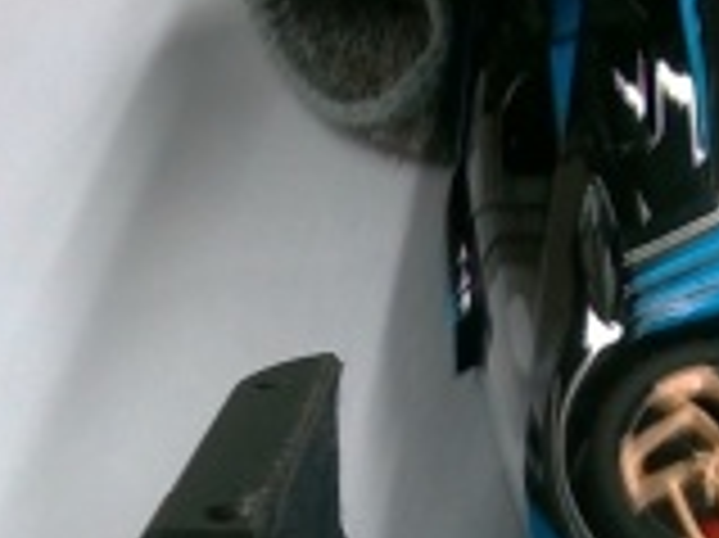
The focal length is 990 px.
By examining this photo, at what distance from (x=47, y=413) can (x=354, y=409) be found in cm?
4.7

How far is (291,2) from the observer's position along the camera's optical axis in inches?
6.89

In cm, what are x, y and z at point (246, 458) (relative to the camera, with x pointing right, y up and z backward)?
(-0.9, -1.6, -8.2)

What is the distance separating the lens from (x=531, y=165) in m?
0.110

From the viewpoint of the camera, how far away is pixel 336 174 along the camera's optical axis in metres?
0.180

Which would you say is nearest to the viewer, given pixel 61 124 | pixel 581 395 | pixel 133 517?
pixel 581 395

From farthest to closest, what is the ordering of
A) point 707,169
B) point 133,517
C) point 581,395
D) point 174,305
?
point 174,305 → point 133,517 → point 707,169 → point 581,395

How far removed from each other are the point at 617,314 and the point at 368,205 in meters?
0.099

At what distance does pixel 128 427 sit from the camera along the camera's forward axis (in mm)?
151

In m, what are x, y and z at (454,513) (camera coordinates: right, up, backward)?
(0.014, -0.035, -0.138)

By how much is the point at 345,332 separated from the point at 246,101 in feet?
0.186

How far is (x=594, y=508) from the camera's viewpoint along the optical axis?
65 mm

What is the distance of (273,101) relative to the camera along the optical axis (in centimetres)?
19.2

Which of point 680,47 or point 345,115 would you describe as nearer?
point 680,47

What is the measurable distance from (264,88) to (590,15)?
9.8cm

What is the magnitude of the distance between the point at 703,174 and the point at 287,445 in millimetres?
48

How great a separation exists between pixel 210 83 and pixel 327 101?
0.029 metres

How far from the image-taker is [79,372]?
0.157m

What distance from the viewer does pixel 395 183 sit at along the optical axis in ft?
0.584

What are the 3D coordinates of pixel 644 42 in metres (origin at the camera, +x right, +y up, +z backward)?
(0.030, 0.024, -0.104)

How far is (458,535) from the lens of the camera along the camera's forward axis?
136 millimetres

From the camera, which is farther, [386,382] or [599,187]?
[386,382]

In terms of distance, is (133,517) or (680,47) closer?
(680,47)
